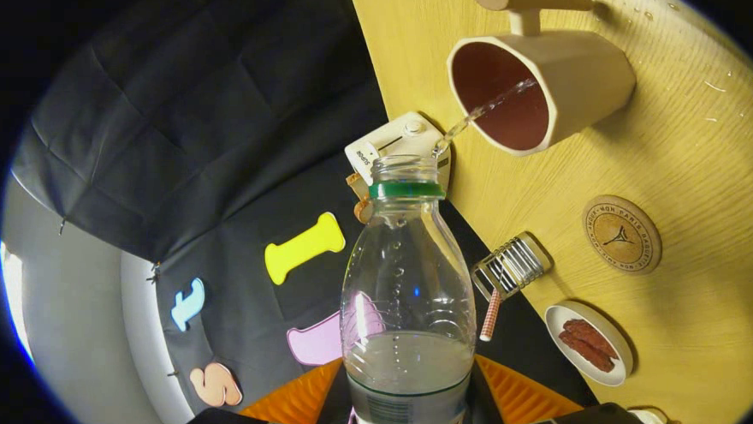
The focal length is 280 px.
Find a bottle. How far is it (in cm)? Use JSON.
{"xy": [408, 297], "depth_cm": 10.3}
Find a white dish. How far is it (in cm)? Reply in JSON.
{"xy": [567, 310], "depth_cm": 36.1}
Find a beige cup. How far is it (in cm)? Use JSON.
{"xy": [575, 64], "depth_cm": 8.3}
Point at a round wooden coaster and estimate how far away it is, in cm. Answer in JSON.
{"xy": [621, 231], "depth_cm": 21.5}
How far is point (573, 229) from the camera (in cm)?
30.0
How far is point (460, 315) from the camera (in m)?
0.11
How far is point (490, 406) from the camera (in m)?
0.09
